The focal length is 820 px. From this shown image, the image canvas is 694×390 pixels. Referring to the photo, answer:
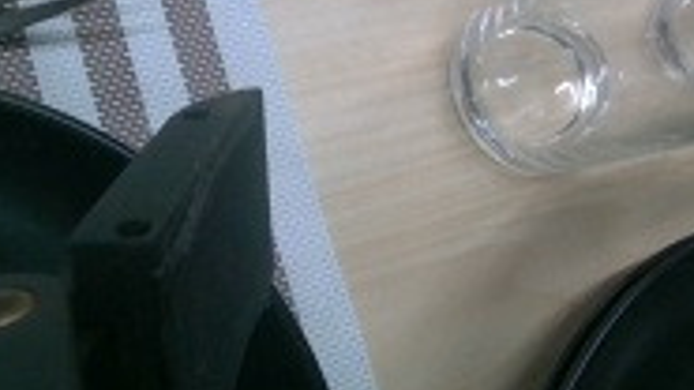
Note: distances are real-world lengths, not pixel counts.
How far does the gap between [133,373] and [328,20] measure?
0.170 m

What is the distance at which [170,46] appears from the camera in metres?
0.214

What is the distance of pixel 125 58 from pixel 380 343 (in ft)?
0.328

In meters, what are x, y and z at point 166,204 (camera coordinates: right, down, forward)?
(-0.016, 0.001, 0.077)

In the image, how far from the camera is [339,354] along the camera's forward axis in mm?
220

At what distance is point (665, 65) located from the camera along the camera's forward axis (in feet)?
0.524

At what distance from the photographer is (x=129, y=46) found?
0.689 feet

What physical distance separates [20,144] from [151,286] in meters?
0.120

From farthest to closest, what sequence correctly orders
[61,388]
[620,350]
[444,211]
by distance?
1. [444,211]
2. [620,350]
3. [61,388]

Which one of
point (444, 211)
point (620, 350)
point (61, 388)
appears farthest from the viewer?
point (444, 211)

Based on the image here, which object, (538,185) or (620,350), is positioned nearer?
(620,350)

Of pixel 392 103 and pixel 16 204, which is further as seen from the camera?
pixel 392 103

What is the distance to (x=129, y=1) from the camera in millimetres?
211

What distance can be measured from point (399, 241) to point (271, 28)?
0.227 feet

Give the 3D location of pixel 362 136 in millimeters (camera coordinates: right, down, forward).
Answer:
(5, -17, 230)

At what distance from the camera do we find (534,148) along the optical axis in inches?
8.86

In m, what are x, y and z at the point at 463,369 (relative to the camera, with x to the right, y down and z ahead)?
(0.033, 0.048, 0.232)

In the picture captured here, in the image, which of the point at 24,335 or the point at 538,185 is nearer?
the point at 24,335

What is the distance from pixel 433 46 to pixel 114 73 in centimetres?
9.2

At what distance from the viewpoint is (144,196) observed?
7.9 centimetres

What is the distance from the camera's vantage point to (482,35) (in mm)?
229

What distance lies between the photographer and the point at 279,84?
223 millimetres
